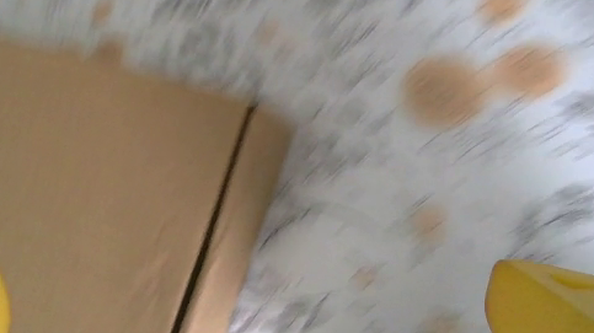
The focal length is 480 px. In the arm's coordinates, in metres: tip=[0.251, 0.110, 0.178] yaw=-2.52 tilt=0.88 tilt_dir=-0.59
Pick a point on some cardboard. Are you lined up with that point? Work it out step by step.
Cardboard: pixel (113, 187)
Where the gripper would land if it went straight down: (378, 289)
Error right in the picture: about -0.117 m
Error up in the picture: about 0.051 m
Picture right, in the arm's axes = (cos(yaw), sin(yaw)) = (cos(-2.52), sin(-2.52)) = (-0.813, -0.582)
Picture up, in the arm's axes = (-sin(yaw), cos(yaw)) = (0.582, -0.813)
Move = error right * picture right + error up * picture up = -0.117 * (-0.813, -0.582) + 0.051 * (0.582, -0.813) = (0.125, 0.027) m
Target = tip + move = (0.251, 0.110) + (0.125, 0.027) = (0.376, 0.137) m
Distance to move = sqrt(0.125^2 + 0.027^2) = 0.128 m
Lined up (within 0.02 m)? 0.128 >= 0.02, so no
